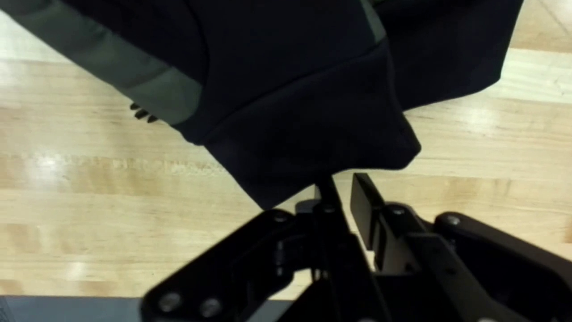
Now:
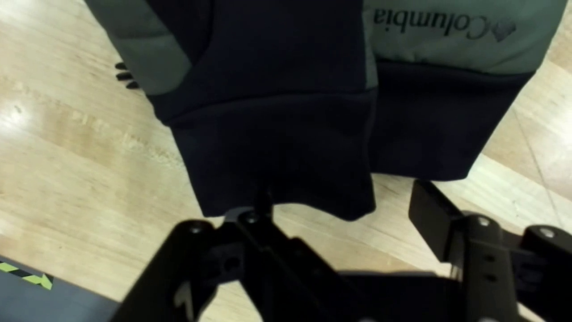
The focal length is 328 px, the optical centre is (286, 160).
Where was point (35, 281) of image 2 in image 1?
hidden
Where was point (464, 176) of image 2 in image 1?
[497, 78]
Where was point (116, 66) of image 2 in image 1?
[131, 107]
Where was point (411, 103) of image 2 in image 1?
[422, 31]
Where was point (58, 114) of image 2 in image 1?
[101, 168]
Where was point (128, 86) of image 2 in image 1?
[148, 120]
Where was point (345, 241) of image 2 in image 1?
[398, 180]
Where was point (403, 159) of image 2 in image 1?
[430, 87]
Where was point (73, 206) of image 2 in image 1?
[148, 238]
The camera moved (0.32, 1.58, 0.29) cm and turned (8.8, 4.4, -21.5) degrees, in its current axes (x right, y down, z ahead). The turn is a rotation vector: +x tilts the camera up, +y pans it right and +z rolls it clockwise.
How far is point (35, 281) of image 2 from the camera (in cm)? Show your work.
In image 1: hidden, so can't triangulate
Depth by eye ≈ 159.3 cm
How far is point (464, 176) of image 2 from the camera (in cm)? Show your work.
In image 1: (497, 78)
Lens distortion: small
With the camera's turn undone = (497, 78) rotated by (-8.8, -4.4, 21.5) degrees = (467, 205)
Disparity in y = 205 − 176 = 29 px
Pixels from centre = 205 − 160 = 45 px
Depth = (focal length × move down − pixels from centre × move ahead) / disparity = (328 × 1.58 − 45 × 0.29) / 29 = (518.24 − 13.05) / 29 = 505.19 / 29 = 17.4 cm
